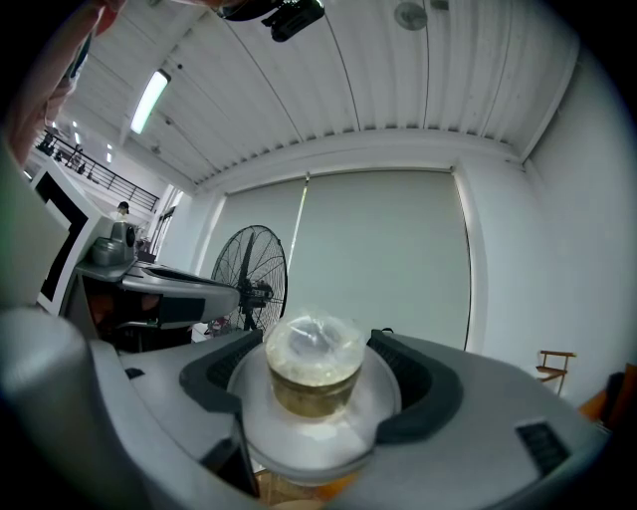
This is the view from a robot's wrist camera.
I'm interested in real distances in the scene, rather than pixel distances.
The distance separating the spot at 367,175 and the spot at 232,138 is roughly 1.74 meters.
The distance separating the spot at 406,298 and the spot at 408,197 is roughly 0.91 meters.
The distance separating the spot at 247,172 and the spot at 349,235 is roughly 1.70 meters.
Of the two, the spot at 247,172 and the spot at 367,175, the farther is the spot at 247,172.
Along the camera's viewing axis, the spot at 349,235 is 1.32 meters out.
